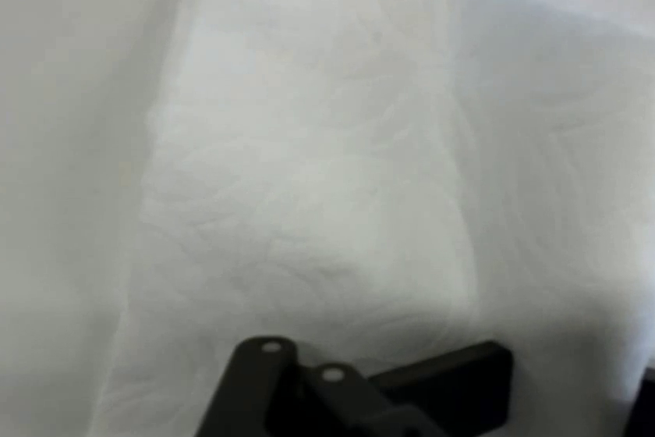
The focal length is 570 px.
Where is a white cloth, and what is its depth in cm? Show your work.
Pixel: (423, 176)
Edges: (141, 225), (651, 342)
Size in pixels = √((651 − 141)² + (342 − 225)²) = 523 px
True size ≈ 12.8 cm
Depth = focal length × true size / size in pixels = 570 × 12.8 / 523 = 14.0 cm
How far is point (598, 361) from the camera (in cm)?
13.6
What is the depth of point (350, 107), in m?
0.145
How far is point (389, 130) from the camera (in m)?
0.148
